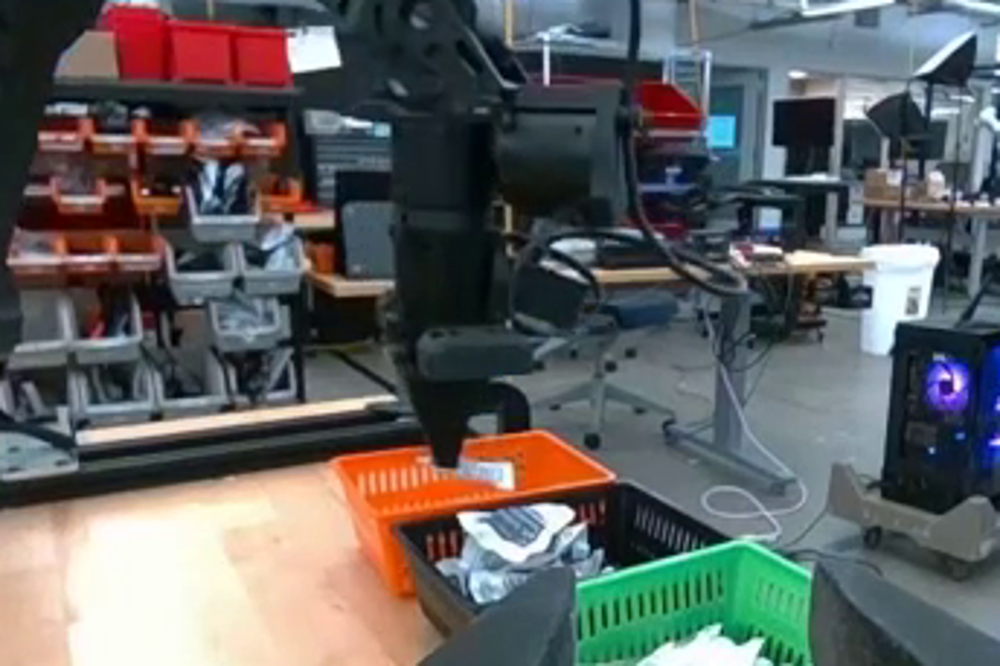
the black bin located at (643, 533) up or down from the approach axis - down
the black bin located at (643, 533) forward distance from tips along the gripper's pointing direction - 40.5 cm
